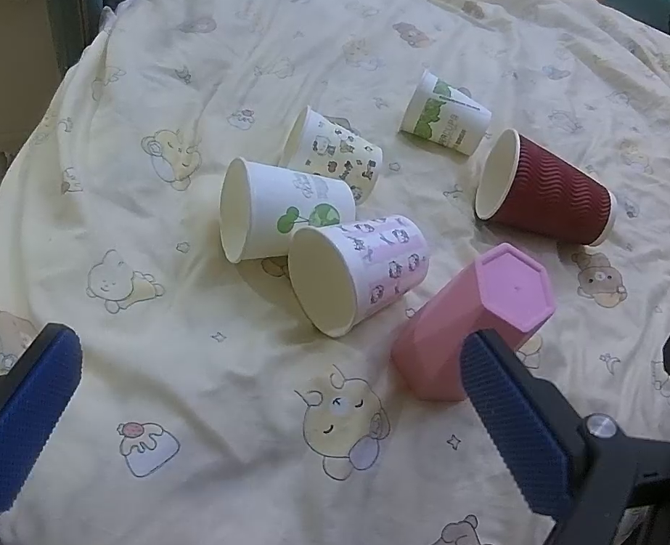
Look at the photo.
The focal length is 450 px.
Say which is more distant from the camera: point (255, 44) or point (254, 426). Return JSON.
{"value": "point (255, 44)"}

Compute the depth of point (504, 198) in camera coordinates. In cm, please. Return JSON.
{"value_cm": 35.8}

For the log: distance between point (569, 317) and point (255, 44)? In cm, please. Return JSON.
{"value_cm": 47.0}

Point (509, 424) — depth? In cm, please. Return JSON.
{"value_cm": 9.2}

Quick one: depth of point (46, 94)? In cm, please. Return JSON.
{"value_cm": 72.7}

